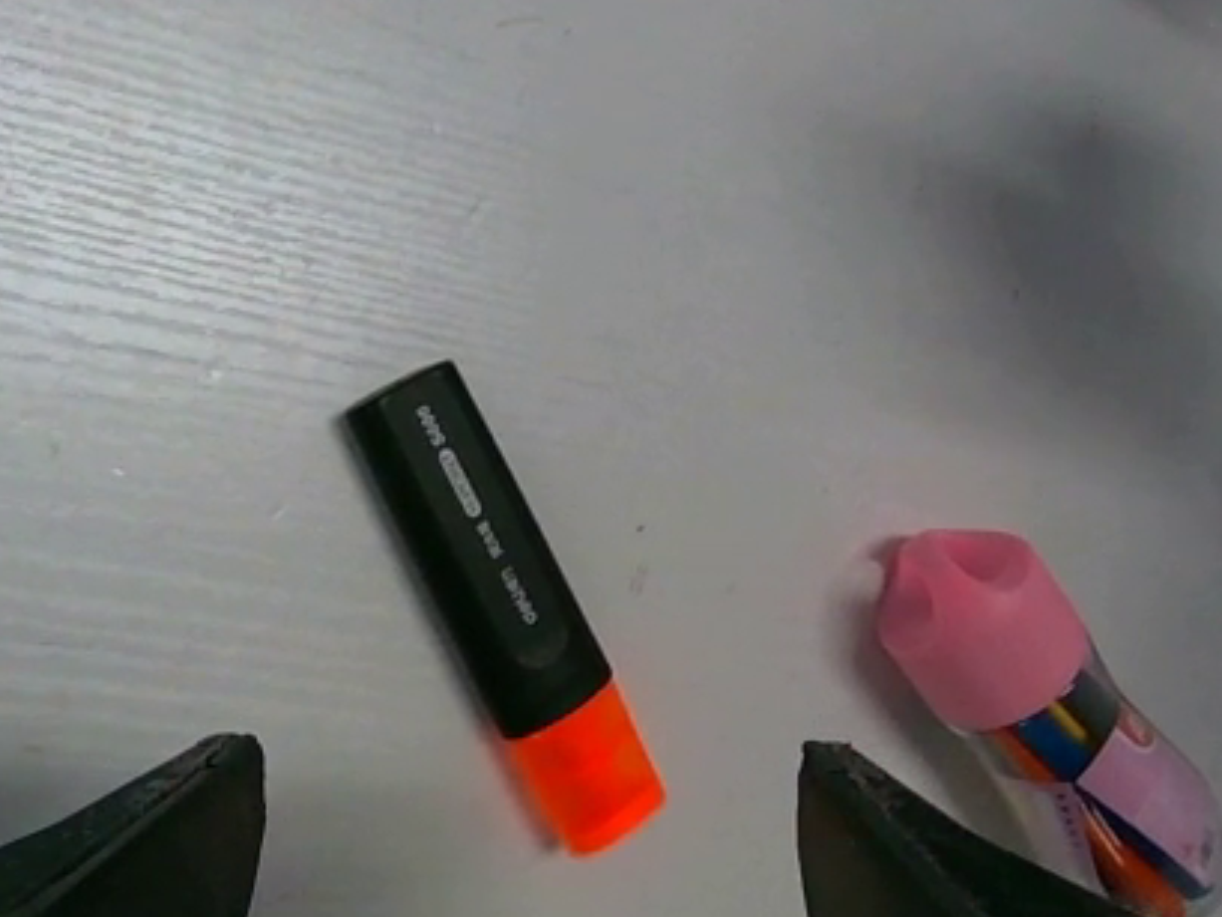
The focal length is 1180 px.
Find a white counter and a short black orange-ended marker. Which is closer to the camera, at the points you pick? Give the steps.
White counter: at (79, 264), depth: about 19.8 cm
Short black orange-ended marker: at (500, 592), depth: about 23.0 cm
Compare the depths: 19.8 < 23.0
Closer to the camera: white counter
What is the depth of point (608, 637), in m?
0.260
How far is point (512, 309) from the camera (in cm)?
23.9
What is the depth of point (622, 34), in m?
0.244
